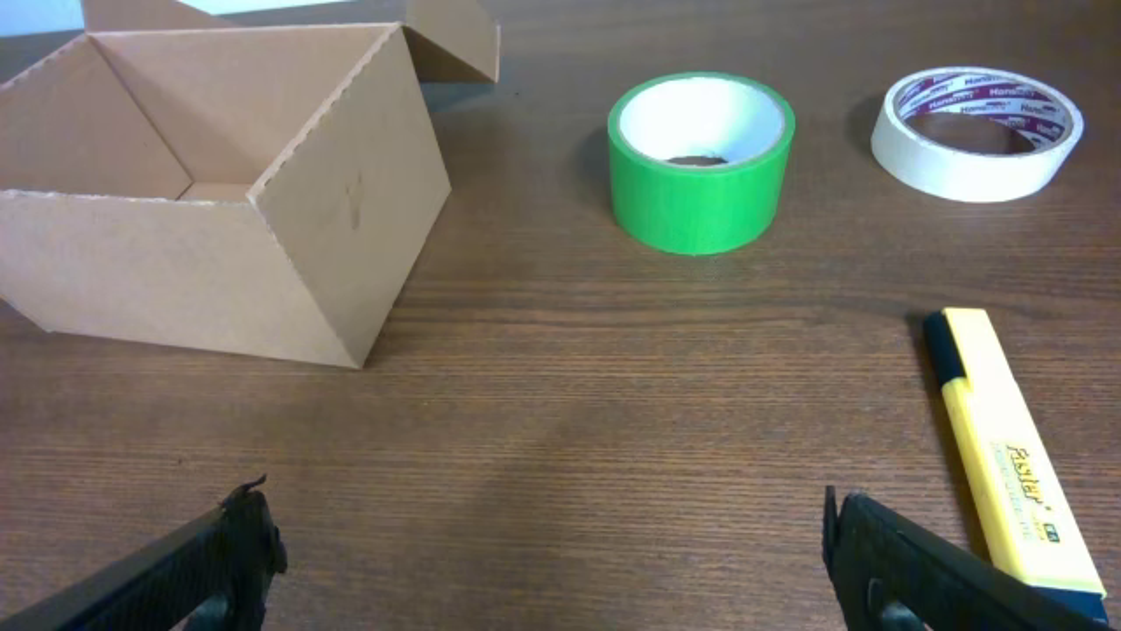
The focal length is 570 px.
If a robot wrongly reported which side of the white tape roll @ (955, 174) the green tape roll @ (694, 116) is on, what did it report, left or right? right
After a quarter turn clockwise, is the white tape roll @ (955, 174) above or below the green tape roll @ (694, 116)? below
